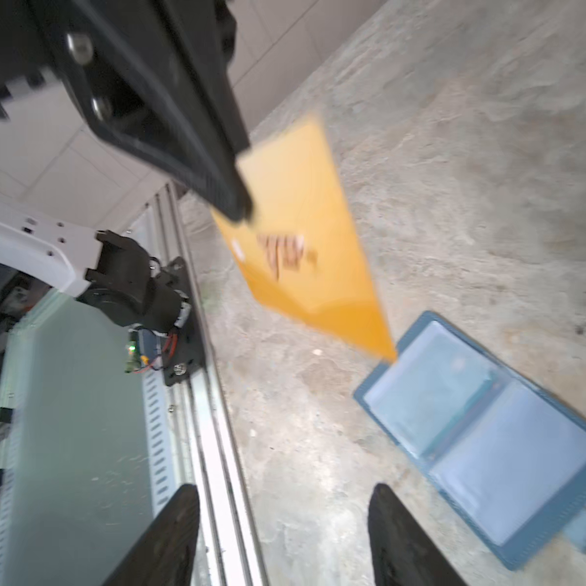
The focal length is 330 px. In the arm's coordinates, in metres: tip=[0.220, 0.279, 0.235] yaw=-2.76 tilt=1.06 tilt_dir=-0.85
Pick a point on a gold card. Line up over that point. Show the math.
Gold card: at (301, 261)
Where the gripper would land: (414, 505)
Error right in the image ≈ 0.023 m, after correcting for the viewing angle (in raw pixels, the point is left of the landing spot)
Error up in the image ≈ 0.058 m
Image right, in the arm's axes = (cos(yaw), sin(yaw)) = (cos(-2.76), sin(-2.76)) = (-0.928, -0.372)
Image up, in the arm's axes = (-sin(yaw), cos(yaw)) = (0.372, -0.928)
Move = error right · image right + error up · image up = 0.023 · (-0.928, -0.372) + 0.058 · (0.372, -0.928) = (0.000, -0.062) m
New position = tip + move = (0.220, 0.279) + (0.000, -0.062) = (0.220, 0.217) m
Length of the move = √(0.000² + (-0.062)²) = 0.062 m
Lined up before the move (within 0.02 m)? 0.062 ≥ 0.02, so no
